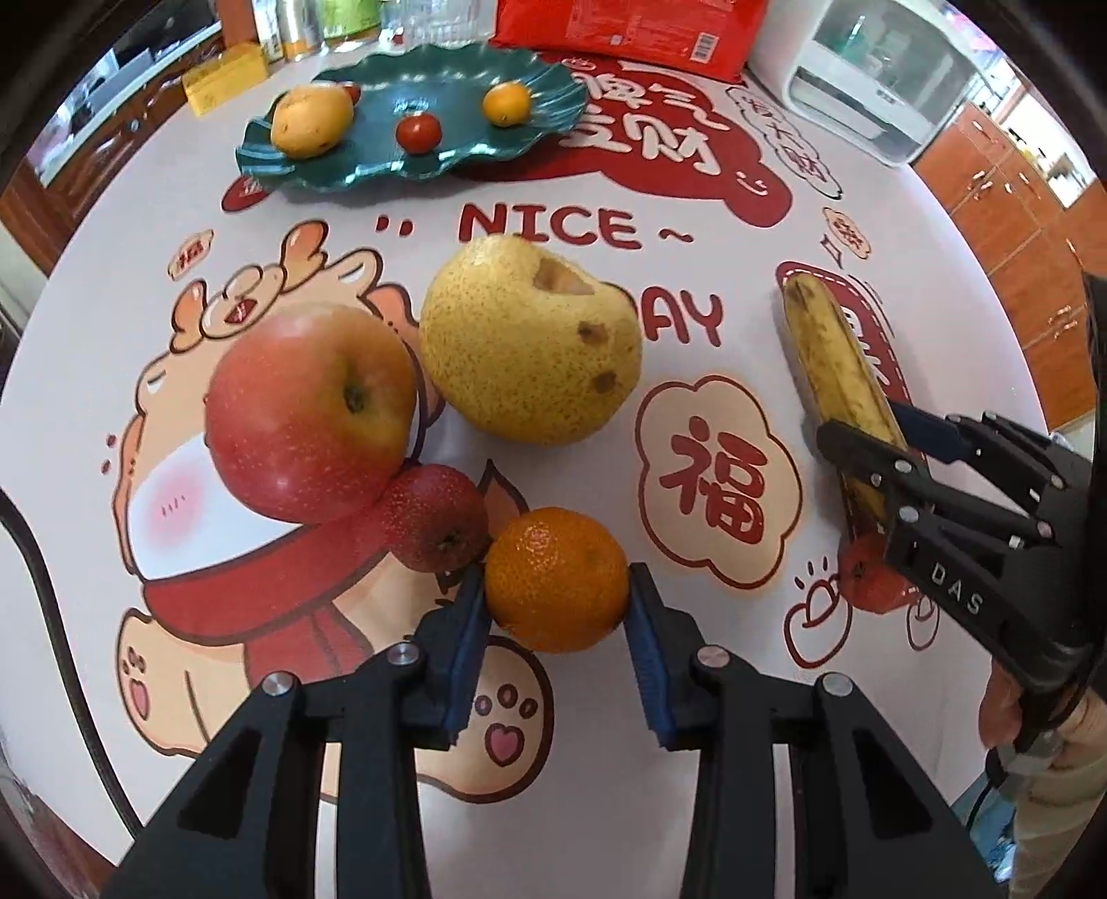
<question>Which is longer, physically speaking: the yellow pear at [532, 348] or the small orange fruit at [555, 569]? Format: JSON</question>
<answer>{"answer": "yellow pear"}</answer>
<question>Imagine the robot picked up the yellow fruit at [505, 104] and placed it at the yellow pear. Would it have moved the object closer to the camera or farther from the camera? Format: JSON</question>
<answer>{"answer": "closer"}</answer>
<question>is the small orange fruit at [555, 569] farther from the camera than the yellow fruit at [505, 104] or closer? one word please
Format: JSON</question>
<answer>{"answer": "closer"}</answer>
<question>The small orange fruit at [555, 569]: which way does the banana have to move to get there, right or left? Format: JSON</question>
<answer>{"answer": "left"}</answer>
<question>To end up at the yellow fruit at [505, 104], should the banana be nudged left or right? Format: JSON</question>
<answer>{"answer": "left"}</answer>
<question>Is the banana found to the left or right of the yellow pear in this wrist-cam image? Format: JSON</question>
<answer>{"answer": "right"}</answer>
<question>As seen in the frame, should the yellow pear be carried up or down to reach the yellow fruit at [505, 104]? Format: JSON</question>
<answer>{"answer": "up"}</answer>
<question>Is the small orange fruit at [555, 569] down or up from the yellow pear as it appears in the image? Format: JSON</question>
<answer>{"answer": "down"}</answer>
